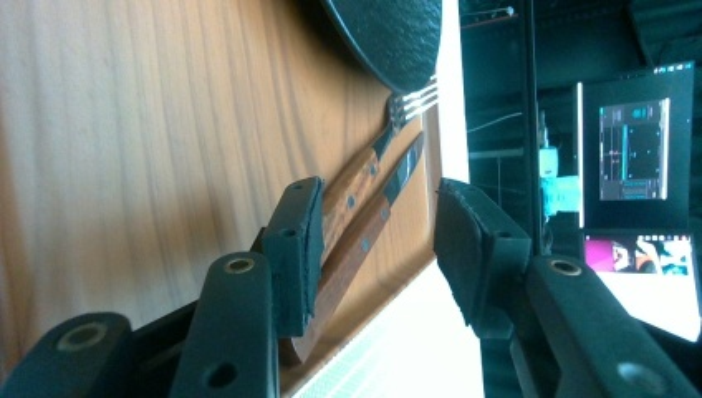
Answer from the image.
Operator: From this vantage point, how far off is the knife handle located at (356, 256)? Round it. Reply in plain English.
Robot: It's about 16 centimetres away.
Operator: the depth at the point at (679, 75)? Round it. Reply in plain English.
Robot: The camera is 129 centimetres from the point at (679, 75).
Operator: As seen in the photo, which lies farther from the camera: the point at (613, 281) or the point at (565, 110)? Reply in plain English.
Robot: The point at (565, 110), I'd say.
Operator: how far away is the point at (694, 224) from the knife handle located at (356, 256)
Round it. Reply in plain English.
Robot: roughly 219 centimetres
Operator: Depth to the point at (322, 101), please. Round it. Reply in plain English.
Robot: It's roughly 16 centimetres from the lens.
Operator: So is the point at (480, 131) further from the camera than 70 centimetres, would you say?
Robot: Yes.
